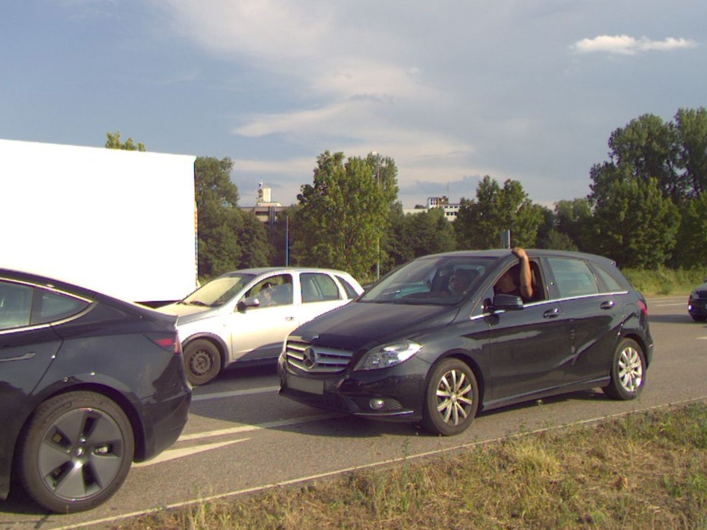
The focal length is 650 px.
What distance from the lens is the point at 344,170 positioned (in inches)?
1690

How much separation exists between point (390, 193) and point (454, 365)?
1502 inches

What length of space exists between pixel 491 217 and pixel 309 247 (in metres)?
17.3

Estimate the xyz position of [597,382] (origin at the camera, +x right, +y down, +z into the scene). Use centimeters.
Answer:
(251, 117, 740)

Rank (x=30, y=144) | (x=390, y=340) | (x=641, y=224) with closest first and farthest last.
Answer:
(x=390, y=340), (x=30, y=144), (x=641, y=224)

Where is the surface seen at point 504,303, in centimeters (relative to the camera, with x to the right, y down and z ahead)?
(130, 32, 602)

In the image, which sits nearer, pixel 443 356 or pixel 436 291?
pixel 443 356

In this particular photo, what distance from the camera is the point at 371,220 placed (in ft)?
138

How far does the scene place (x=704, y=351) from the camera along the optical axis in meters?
11.1

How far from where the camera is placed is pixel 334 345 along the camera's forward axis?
18.1 ft

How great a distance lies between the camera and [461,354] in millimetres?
6002

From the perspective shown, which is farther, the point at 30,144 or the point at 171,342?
the point at 30,144

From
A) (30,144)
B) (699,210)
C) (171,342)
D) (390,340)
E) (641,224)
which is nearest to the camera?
(171,342)

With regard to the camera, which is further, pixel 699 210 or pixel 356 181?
pixel 699 210

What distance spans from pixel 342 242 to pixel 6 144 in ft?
111

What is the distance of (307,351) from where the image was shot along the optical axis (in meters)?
5.72

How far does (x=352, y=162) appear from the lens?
42.1m

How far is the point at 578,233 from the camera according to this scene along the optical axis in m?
63.7

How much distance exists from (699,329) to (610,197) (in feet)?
163

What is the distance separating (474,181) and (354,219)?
609 inches

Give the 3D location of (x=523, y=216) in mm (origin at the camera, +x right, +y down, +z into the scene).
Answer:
(12046, -3458, 49512)

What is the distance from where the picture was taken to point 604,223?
60.1m

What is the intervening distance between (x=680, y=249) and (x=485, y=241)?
3260 cm
